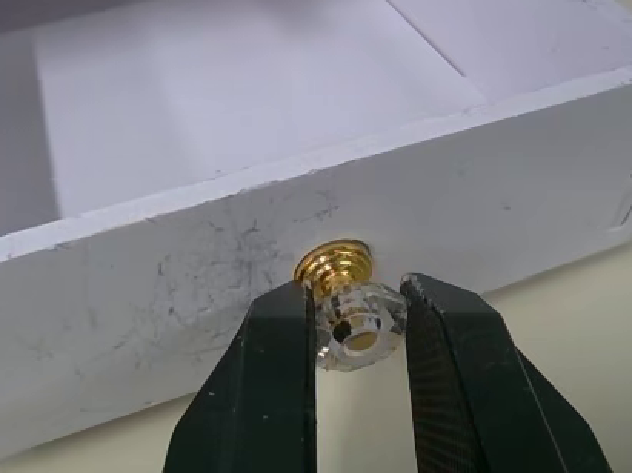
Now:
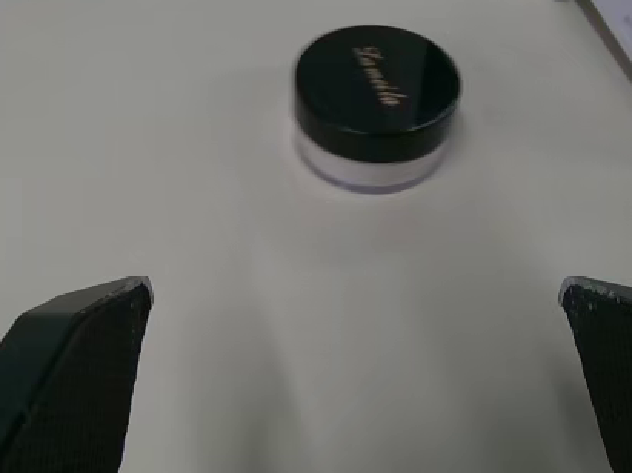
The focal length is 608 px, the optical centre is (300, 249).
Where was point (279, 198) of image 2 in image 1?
out of view
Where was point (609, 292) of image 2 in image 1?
on the gripper
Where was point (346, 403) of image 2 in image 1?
out of view
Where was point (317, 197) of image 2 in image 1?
out of view
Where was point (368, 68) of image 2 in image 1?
out of view
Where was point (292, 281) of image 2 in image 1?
out of view
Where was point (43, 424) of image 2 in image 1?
on the gripper
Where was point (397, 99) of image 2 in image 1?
out of view
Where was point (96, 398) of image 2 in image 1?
on the gripper
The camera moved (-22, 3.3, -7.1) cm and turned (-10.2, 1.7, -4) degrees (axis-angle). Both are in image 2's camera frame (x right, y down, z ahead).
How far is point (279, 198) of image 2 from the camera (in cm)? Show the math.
In image 1: out of view, so can't triangulate
Estimated depth ≈ 19.2 cm
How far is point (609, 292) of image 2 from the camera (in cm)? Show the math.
In image 1: it moves with the camera, so can't triangulate
Estimated depth ≈ 8.8 cm
